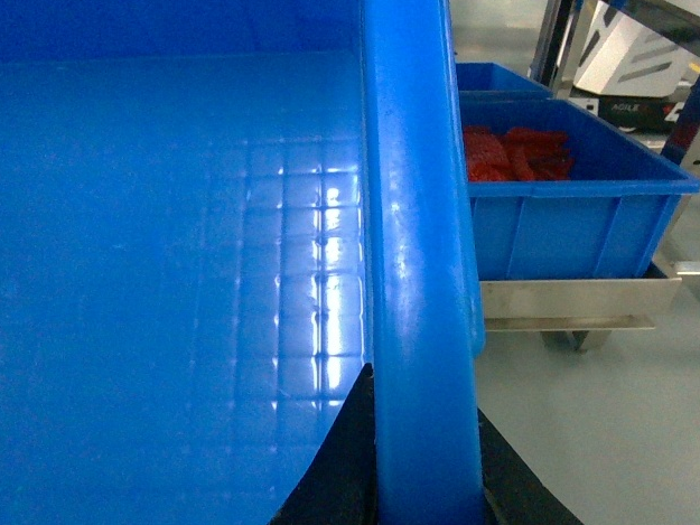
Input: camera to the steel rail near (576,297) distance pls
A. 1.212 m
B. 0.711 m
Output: B. 0.711 m
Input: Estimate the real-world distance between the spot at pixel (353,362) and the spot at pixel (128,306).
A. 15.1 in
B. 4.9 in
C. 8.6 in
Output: B. 4.9 in
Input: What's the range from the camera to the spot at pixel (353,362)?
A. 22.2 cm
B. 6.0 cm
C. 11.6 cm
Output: A. 22.2 cm
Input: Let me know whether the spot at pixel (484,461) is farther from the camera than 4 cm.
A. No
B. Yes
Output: B. Yes
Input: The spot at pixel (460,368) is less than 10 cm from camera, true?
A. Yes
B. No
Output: A. Yes
